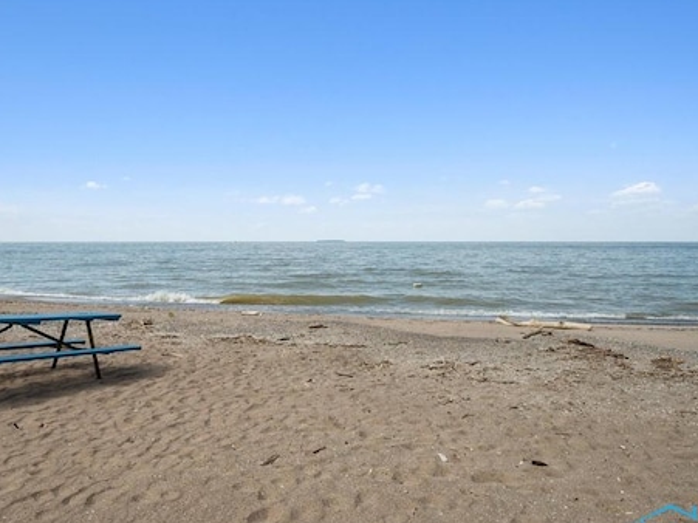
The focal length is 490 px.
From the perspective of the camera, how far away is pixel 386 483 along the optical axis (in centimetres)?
405

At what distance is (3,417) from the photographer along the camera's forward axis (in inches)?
213

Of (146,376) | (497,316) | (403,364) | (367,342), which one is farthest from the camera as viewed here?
(497,316)

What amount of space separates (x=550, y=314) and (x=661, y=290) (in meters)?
10.8

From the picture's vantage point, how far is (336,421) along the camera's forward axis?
5476mm

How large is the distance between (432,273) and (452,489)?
32127mm

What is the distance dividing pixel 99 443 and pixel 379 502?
284 centimetres

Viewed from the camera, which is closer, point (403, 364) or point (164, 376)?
point (164, 376)

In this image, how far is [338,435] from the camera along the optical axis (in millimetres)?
5062

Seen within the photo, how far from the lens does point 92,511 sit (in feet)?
11.5

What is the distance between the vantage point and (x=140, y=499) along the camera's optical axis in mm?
3667

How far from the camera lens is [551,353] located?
32.1 feet

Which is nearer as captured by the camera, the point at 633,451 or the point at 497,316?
the point at 633,451

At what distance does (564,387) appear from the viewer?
716cm

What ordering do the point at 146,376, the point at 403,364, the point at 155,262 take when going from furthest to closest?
1. the point at 155,262
2. the point at 403,364
3. the point at 146,376

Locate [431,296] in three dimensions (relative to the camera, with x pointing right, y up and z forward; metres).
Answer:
(3.63, -1.58, 22.64)

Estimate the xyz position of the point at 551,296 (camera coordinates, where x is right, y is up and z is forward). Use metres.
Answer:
(8.98, -1.56, 22.90)

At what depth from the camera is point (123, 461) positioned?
14.1 feet

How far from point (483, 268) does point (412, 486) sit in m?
39.5

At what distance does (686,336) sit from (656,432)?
8.96m

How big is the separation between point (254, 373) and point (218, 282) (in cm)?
2307

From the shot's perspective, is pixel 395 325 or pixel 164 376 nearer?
pixel 164 376

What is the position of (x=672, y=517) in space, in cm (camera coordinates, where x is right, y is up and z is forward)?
(228, -182, 374)
